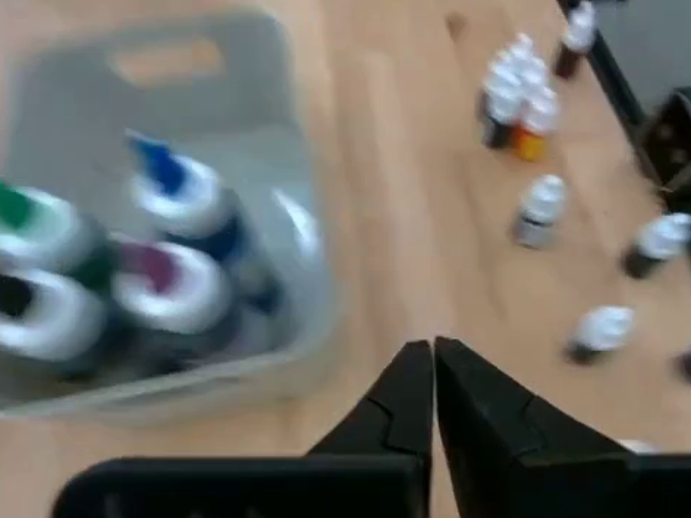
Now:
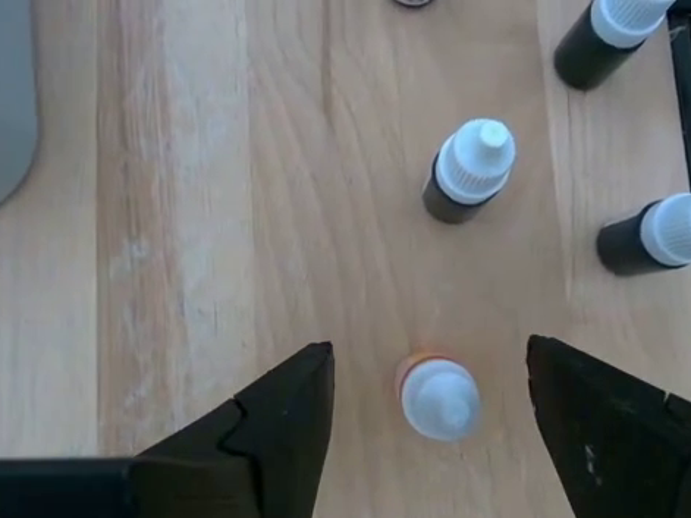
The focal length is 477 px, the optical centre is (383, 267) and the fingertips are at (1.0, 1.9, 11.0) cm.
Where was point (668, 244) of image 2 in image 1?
out of view
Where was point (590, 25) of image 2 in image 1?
[638, 250]
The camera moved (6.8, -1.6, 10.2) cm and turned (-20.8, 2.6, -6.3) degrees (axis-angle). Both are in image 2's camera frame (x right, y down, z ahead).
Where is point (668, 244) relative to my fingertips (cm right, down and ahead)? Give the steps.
In image 1: out of view, so can't triangulate
Depth by eye ≈ 11.3 cm
Right of the camera = (x - centre x) * depth / focal length = (668 - 383) * 11.3 / 477 = 6.8 cm
Down from the camera = (y - centre y) * depth / focal length = (244 - 267) * 11.3 / 477 = -0.5 cm
From the fingertips = (right, down, depth) - fingertips = (6.8, -0.5, 11.3) - (1.0, 1.9, 11.0) = (5.8, -2.4, 0.3) cm
If I closed now, would that point be between the fingertips? no
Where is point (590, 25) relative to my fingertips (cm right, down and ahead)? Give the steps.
In image 1: (638, 250)
Lens distortion: small
Without the rotation = (638, 250) rotated by (20.8, -2.6, 6.3) degrees = (638, 99)
Shift in y = 99 - 25 = 74 px
Pixels from centre = 99 - 267 = -168 px
Depth = (focal length * move down - pixels from centre * move ahead) / shift = (477 * (-1.6) - (-168) * 10.2) / 74 = (-763.2 - (-1713.6)) / 74 = 950.4 / 74 = 12.8 cm
Right of the camera = (x - centre x) * depth / focal length = (590 - 383) * 12.8 / 477 = 5.6 cm
Down from the camera = (y - centre y) * depth / focal length = (25 - 267) * 12.8 / 477 = -6.5 cm
From the fingertips = (right, down, depth) - fingertips = (5.6, -6.5, 12.8) - (1.0, 1.9, 11.0) = (4.6, -8.4, 1.8) cm
If I closed now, would that point be between the fingertips? no
